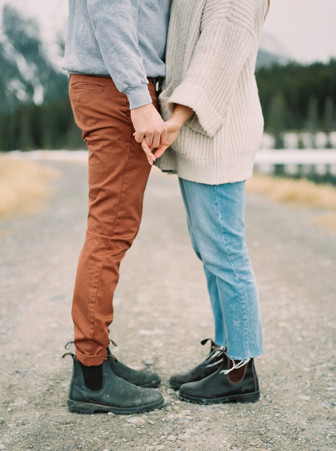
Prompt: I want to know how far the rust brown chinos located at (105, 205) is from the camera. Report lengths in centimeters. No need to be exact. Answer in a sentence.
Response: The estimated depth of the rust brown chinos located at (105, 205) from the camera is 188 centimeters.

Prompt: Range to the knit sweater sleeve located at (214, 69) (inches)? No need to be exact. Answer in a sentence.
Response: In this image, the depth of the knit sweater sleeve located at (214, 69) is roughly 73 inches.

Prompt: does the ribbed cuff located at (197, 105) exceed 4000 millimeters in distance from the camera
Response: No

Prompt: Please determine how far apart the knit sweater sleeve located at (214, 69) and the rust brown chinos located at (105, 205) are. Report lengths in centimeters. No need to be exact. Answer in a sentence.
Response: Between the knit sweater sleeve located at (214, 69) and the rust brown chinos located at (105, 205), the distance is 54 centimeters.

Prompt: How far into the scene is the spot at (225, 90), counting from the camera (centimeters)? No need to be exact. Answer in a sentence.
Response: Along the camera's viewing axis, the spot at (225, 90) is 187 centimeters out.

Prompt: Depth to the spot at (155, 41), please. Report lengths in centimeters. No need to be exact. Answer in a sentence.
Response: The spot at (155, 41) is at a depth of 190 centimeters.

